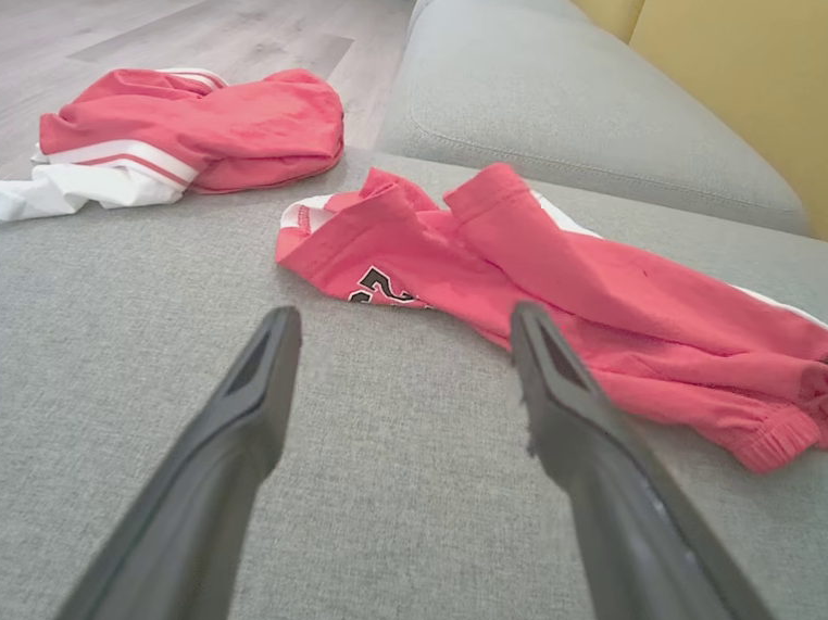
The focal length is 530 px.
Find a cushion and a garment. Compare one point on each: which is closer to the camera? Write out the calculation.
Cushion: at (525, 90), depth ~ 72.7 cm
Garment: at (163, 130), depth ~ 32.1 cm
Compare the depths: 32.1 < 72.7
Closer: garment
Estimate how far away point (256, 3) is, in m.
2.573
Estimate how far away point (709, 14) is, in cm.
109.4
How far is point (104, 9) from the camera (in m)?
2.012
